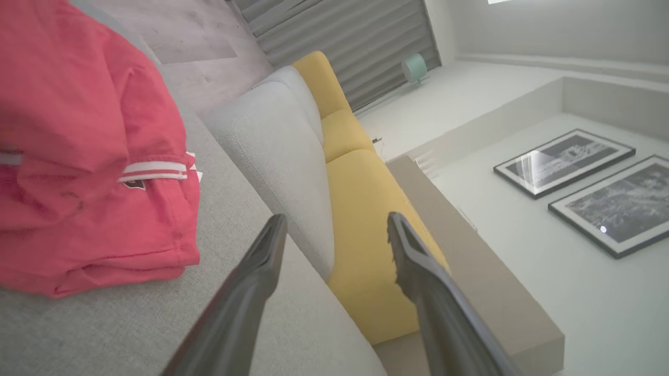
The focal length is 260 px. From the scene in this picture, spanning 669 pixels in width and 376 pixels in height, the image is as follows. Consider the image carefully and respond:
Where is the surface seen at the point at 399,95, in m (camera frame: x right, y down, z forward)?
(0.834, -1.343, 3.260)

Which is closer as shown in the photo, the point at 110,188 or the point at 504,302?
the point at 110,188

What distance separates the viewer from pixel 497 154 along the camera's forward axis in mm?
1904

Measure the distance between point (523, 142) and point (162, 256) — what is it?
7.620 ft

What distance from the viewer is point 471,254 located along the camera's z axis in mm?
1069

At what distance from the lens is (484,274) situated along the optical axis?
977 millimetres

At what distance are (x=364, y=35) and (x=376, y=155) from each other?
2442 mm

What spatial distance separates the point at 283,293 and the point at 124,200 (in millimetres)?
243

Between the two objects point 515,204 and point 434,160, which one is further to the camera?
point 434,160

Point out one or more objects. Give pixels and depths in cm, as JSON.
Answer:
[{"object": "grey sofa seat", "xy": [157, 329], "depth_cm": 18.9}, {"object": "crumpled red garment", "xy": [89, 157], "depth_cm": 11.7}]

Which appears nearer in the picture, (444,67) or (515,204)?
(515,204)

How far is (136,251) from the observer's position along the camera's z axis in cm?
17.7

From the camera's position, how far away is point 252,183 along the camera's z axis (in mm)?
606

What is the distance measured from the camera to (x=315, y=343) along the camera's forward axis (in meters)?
0.388

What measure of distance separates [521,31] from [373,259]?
2.812m

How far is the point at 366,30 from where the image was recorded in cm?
319.8

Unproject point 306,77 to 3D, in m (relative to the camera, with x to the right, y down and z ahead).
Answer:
(-0.298, -1.283, 2.649)

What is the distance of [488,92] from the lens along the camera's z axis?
7.139 feet
